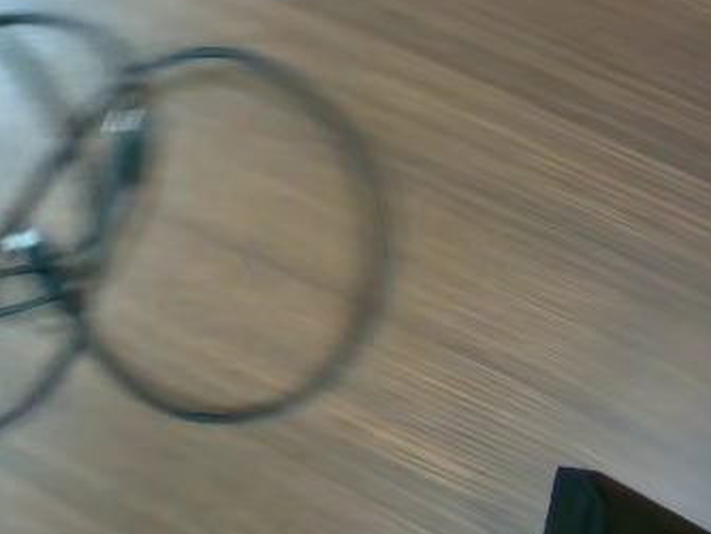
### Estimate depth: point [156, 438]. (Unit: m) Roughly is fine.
about 0.29 meters

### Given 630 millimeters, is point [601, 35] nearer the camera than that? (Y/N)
Y

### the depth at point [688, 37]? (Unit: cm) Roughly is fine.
about 29 centimeters

